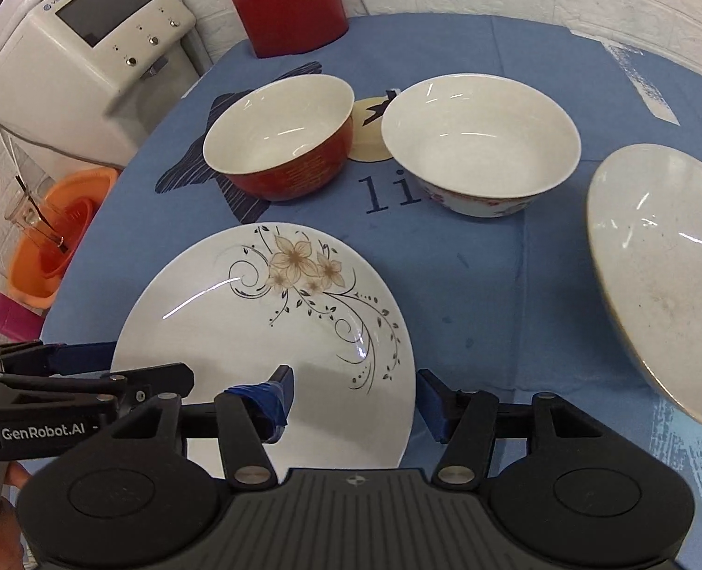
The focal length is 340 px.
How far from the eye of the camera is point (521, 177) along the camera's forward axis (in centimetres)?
18.7

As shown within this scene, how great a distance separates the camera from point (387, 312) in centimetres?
14.1

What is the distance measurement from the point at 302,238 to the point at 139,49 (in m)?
0.444

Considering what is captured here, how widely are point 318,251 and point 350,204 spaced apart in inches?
2.30

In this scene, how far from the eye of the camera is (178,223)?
0.259 metres

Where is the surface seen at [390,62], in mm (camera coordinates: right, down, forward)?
(39, -231, 305)

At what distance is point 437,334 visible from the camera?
174 mm

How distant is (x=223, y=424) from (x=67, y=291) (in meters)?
0.327

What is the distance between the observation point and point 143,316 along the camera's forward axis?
0.166m

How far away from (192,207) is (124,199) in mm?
118

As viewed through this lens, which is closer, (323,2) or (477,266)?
(477,266)

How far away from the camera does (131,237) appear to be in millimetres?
269

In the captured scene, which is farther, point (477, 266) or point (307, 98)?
point (307, 98)

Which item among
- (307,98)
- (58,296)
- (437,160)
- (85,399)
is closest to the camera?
(85,399)

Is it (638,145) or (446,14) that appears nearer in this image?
(638,145)

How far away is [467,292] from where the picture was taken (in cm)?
18.0

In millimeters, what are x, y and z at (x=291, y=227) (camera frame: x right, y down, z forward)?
(-32, -31, 181)

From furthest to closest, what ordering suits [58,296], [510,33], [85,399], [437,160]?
[510,33], [58,296], [437,160], [85,399]

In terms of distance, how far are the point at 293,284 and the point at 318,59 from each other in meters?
0.305

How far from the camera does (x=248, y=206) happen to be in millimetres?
246

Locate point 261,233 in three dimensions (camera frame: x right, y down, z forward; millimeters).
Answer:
(-47, -27, 177)

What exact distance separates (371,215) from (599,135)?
20.4cm

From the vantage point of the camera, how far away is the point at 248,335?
0.175 metres
